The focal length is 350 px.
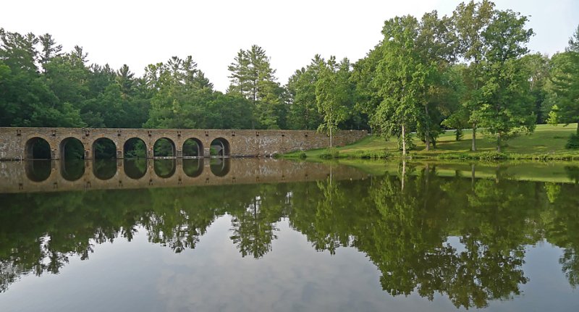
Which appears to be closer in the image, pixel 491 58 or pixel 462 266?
pixel 462 266

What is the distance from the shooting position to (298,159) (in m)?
44.6

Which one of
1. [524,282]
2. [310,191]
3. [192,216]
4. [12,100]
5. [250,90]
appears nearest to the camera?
[524,282]

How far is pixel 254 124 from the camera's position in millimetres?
63344

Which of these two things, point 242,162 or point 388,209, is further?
point 242,162

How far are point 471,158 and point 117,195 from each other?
31.0m

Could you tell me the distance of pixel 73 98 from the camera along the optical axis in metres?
58.9

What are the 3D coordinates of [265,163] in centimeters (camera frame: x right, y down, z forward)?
(-254, 84, 3653)

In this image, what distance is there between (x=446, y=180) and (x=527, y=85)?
23.6 meters

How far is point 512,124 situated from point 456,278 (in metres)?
33.3

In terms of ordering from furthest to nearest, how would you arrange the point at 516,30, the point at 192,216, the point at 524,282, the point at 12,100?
the point at 12,100, the point at 516,30, the point at 192,216, the point at 524,282

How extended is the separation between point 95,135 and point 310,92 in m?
32.9

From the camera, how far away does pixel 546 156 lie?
31734 mm

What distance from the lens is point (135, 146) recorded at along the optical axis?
192ft

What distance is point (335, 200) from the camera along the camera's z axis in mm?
13000

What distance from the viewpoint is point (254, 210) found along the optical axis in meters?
11.8

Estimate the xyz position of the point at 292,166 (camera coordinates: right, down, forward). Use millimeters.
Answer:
(306, 951, 32656)

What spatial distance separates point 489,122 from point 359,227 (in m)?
30.3

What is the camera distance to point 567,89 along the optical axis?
36000 mm

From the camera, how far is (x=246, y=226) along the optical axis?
9484 mm

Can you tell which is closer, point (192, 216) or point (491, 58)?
point (192, 216)

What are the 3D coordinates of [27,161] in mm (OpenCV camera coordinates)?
(-30412, 671, 40344)

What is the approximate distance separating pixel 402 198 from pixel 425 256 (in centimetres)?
619
